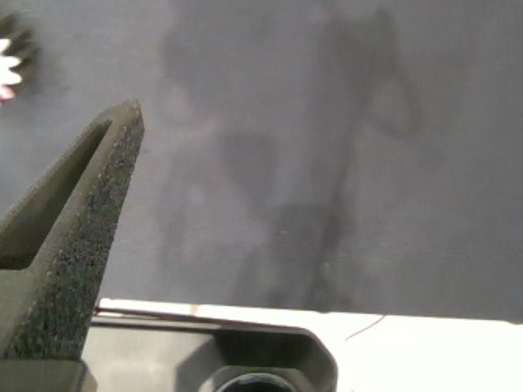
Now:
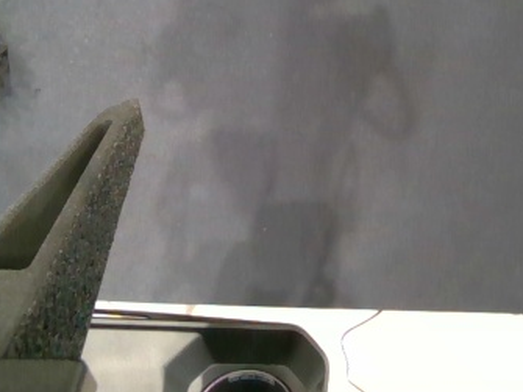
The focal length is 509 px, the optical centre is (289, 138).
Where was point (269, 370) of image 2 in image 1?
[280, 374]
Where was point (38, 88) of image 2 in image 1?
[67, 85]
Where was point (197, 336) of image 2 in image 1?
[210, 338]
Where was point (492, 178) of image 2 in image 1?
[509, 186]
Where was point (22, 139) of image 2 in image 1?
[49, 136]
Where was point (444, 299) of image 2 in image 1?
[457, 305]
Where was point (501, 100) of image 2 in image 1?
[521, 109]
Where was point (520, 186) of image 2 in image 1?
out of view
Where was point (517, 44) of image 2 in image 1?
out of view
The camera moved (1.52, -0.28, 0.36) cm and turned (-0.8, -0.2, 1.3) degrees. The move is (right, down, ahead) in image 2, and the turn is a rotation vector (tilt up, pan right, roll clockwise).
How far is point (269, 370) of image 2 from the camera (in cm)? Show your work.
In image 1: (280, 374)
Lens distortion: small
Without the rotation = (280, 374) rotated by (0.8, 0.2, -1.3) degrees = (287, 366)
Disparity in x = 287 - 269 = 18 px
Pixels from centre = 287 - 289 = -2 px
Depth = (focal length · move right - pixels from centre · move ahead) / disparity = (509 · 1.52 - (-2) · 0.36) / 18 = (773.68 - (-0.72)) / 18 = 774.4 / 18 = 43.0 cm
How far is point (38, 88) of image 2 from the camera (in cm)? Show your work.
In image 1: (67, 85)
Lens distortion: small
Without the rotation = (67, 85) rotated by (0.8, 0.2, -1.3) degrees = (68, 83)
Disparity in x = 68 - 38 = 30 px
Pixels from centre = 68 - 289 = -221 px
Depth = (focal length · move right - pixels from centre · move ahead) / disparity = (509 · 1.52 - (-221) · 0.36) / 30 = (773.68 - (-79.56)) / 30 = 853.24 / 30 = 28.4 cm
